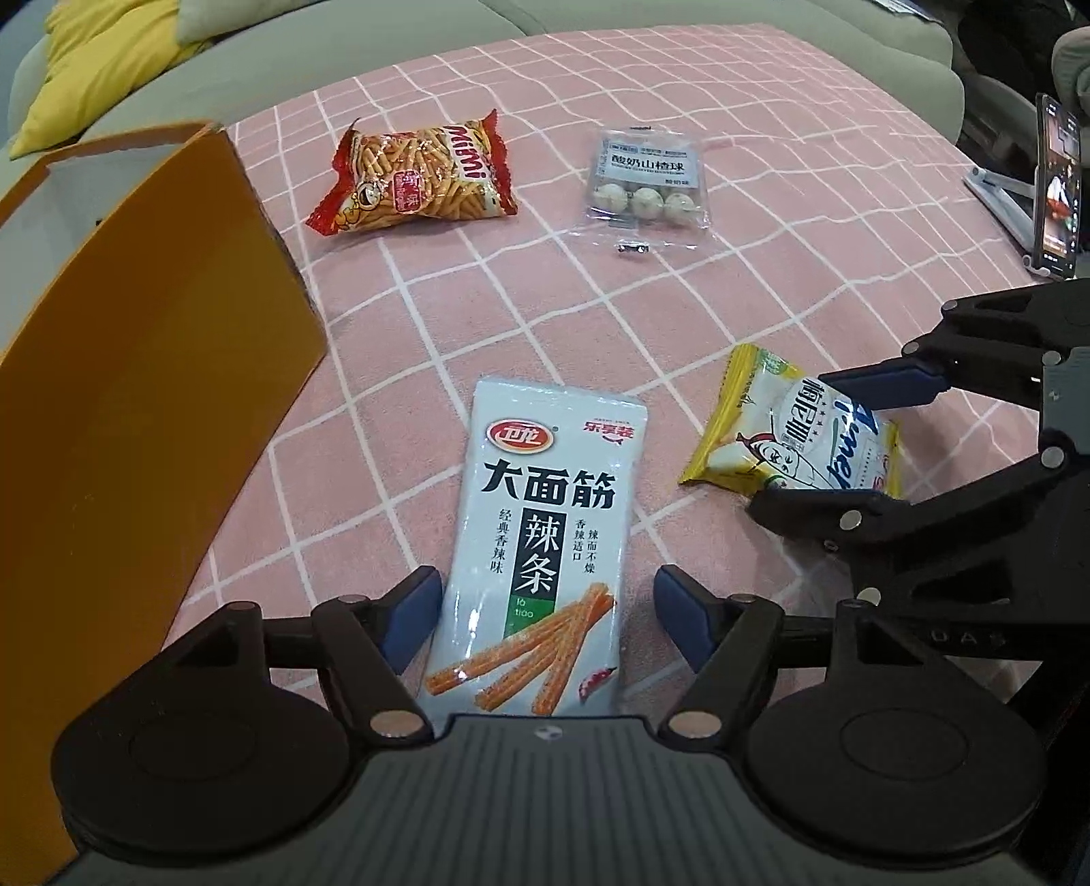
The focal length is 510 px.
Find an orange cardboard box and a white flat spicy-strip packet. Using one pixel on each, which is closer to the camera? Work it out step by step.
Orange cardboard box: at (137, 382), depth: about 11.2 cm
White flat spicy-strip packet: at (539, 546), depth: about 15.8 cm
Compare the depths: 11.2 < 15.8
Answer: orange cardboard box
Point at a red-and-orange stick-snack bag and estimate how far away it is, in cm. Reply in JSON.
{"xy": [416, 178], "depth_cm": 21.3}
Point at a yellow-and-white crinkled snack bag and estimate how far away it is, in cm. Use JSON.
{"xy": [784, 437], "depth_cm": 16.5}
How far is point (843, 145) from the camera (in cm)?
28.9
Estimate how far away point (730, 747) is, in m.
0.057
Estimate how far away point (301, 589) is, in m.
0.161
